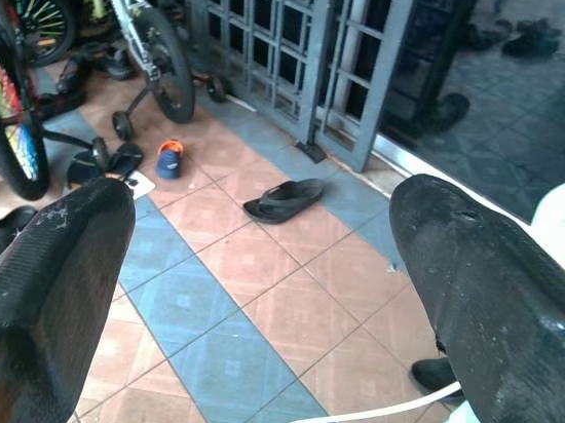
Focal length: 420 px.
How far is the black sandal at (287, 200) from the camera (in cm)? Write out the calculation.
Physical size ≈ 9.9 cm
Opposite edges: (279, 185), (295, 215)
Size in pixels = √((295 - 279)² + (215 - 185)²) = 34 px
Depth = focal length × physical size / size in pixels = 420 × 9.9 / 34 = 122.3 cm
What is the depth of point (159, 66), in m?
1.38
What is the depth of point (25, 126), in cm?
112.9
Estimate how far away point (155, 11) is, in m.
1.31
